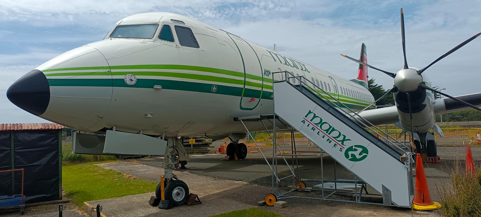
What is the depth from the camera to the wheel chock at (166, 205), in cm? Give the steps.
Opposite edges: (158, 205), (173, 206)
Actual size across the line of sight ≈ 32.6 cm
Size in the image = √((173 - 158)² + (206 - 205)²) = 15 px
Focal length ≈ 310 px
Distance from the camera = focal length · actual size / size in the image = 310 · 32.6 / 15 = 673.7 cm
